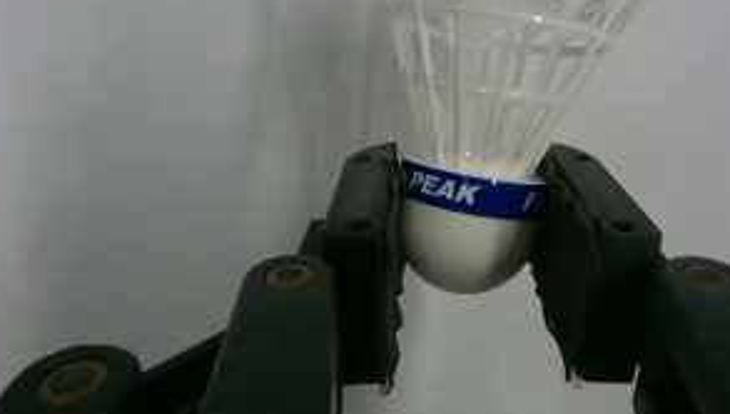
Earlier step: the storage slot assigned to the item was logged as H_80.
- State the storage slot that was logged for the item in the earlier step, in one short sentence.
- The logged storage slot was H_80.
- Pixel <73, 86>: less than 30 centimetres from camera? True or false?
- True.
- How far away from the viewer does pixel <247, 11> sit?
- 15.2 centimetres.
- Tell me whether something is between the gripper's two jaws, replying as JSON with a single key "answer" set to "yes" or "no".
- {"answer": "yes"}
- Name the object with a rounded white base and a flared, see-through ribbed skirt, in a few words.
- A plastic shuttlecock
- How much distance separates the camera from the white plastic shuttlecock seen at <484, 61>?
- 6.8 centimetres.
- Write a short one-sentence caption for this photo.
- A dark robotic gripper holds a white shuttlecock against a plain pale background.
